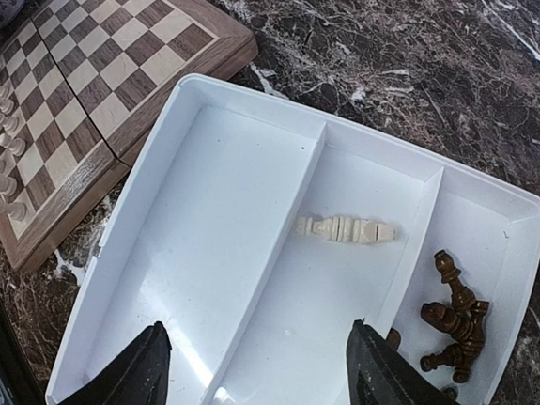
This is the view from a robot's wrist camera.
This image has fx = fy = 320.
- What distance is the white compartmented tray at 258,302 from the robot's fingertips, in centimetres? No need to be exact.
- Approx. 11 centimetres
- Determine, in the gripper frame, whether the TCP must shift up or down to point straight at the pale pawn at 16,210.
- Down
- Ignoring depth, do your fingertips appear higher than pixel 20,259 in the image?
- No
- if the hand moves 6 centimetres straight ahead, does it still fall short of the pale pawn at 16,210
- Yes
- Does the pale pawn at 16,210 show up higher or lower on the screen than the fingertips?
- Higher
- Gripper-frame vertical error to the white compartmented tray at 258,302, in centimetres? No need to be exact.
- Down: 7 centimetres
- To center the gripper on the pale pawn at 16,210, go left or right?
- Left
